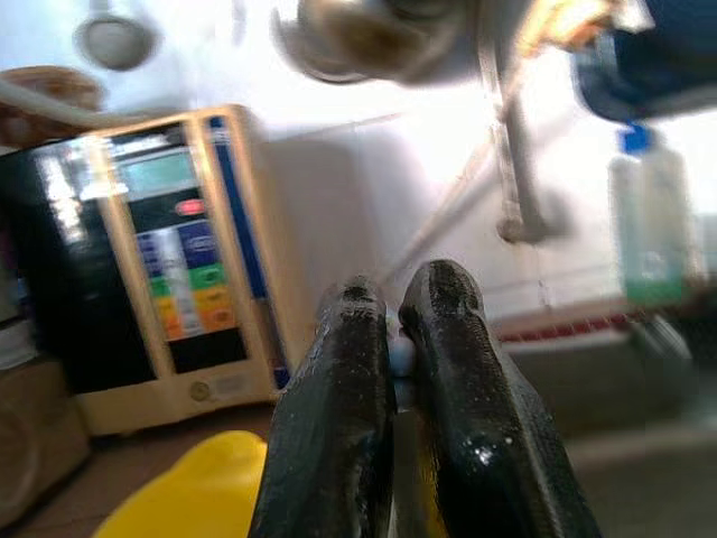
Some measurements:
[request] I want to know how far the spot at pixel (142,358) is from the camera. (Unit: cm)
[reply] 40.9 cm, roughly.
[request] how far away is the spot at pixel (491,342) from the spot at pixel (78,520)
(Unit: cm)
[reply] My estimate is 39.4 cm.
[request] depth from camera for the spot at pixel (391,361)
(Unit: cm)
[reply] About 8.0 cm from the camera.
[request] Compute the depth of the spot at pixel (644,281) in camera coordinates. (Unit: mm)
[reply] 517 mm.
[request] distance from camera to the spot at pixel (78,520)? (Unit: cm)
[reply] Somewhere near 33.4 cm.
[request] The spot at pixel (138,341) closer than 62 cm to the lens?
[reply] yes
